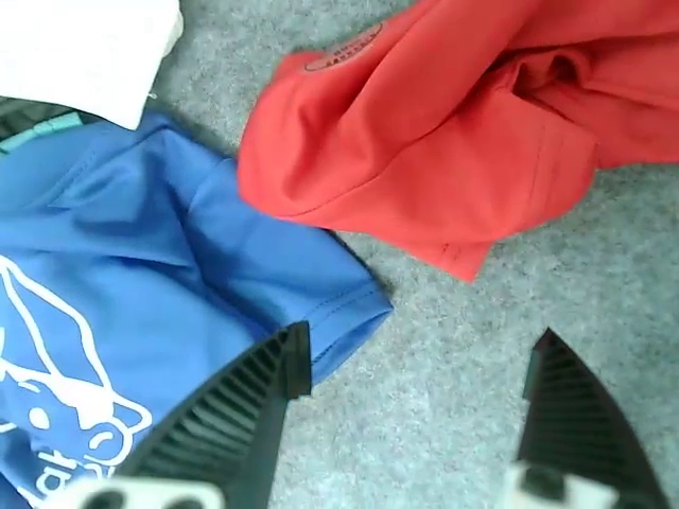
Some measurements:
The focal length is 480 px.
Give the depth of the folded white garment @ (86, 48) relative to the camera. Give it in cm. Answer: 17.9 cm
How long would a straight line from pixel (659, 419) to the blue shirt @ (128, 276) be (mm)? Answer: 250 mm
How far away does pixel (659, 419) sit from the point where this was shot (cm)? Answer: 22.9 cm
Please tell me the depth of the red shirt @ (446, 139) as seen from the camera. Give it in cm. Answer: 18.8 cm
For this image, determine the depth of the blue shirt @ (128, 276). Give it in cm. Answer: 19.4 cm
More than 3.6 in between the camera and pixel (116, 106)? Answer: Yep
